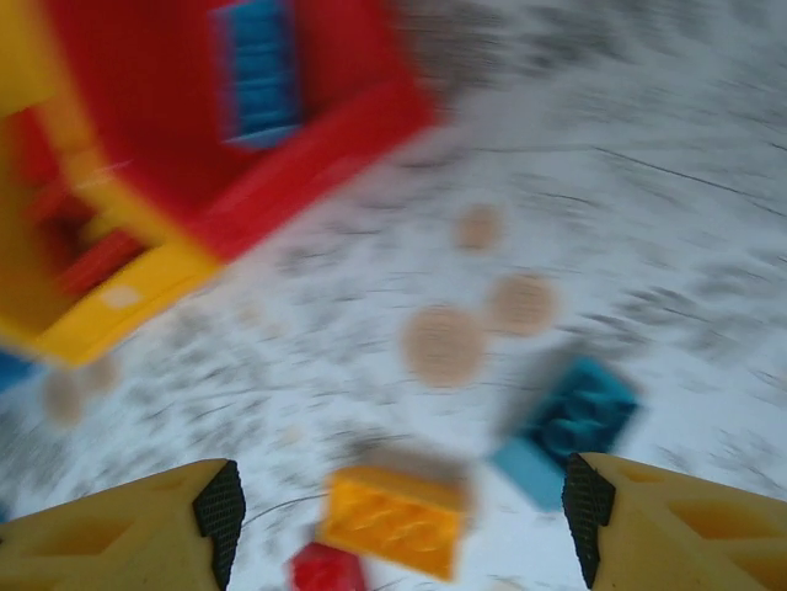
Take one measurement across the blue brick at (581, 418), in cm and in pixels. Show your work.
Actual size ≈ 5.8 cm
Edge pixels: (521, 488), (618, 377)
Size in the image = √((618 − 521)² + (488 − 377)²) = 147 px
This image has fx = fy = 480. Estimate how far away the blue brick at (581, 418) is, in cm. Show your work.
Distance = focal length × actual size / size in the image = 480 × 5.8 / 147 = 18.9 cm
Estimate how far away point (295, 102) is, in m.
0.23
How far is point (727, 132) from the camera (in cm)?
17.8
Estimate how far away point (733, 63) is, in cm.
17.7
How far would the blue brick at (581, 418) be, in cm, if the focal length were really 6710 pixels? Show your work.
Distance = focal length × actual size / size in the image = 6710 × 5.8 / 147 = 264.7 cm
